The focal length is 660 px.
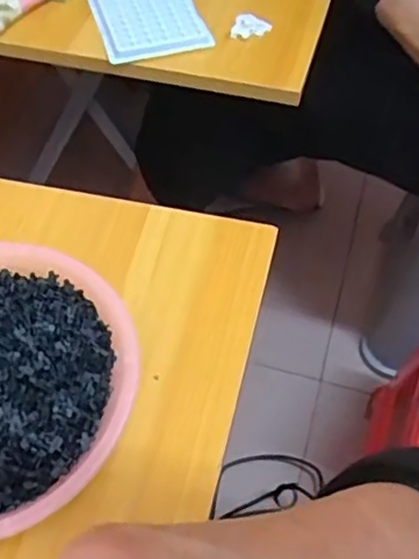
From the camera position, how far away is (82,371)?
38.1cm

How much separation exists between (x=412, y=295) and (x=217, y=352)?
2.073 feet

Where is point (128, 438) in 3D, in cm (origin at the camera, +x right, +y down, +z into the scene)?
(-4.8, 9.3, 38.1)

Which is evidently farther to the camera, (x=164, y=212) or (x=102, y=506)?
(x=164, y=212)

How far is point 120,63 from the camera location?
598mm

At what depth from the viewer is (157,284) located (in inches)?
17.78

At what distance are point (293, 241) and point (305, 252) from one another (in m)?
0.027

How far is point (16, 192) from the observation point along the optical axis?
51.1cm

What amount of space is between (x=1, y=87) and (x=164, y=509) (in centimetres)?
70.6

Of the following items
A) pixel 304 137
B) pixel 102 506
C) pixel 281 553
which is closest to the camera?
pixel 281 553

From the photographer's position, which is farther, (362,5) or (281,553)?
(362,5)

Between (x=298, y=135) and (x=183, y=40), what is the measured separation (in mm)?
235

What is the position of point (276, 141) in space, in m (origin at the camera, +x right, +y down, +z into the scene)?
(0.080, -0.167, 0.822)

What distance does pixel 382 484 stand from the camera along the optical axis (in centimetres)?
21.5

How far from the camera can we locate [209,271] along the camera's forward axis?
46.3cm

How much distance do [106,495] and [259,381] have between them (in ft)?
2.029

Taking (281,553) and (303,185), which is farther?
(303,185)

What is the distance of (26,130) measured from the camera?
947 mm

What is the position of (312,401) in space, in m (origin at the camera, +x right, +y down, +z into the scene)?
(0.148, 0.177, 0.968)

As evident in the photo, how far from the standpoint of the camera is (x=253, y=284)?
1.500 feet

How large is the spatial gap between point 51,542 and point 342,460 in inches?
26.44

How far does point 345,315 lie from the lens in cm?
103.9

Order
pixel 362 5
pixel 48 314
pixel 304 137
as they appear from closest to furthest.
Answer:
pixel 48 314 → pixel 362 5 → pixel 304 137
